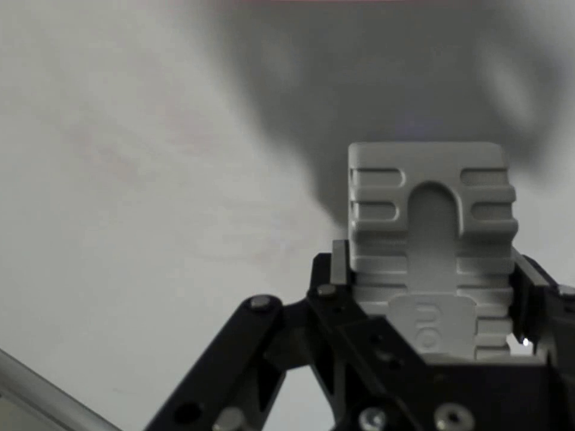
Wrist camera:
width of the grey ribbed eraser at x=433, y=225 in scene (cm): 5.4
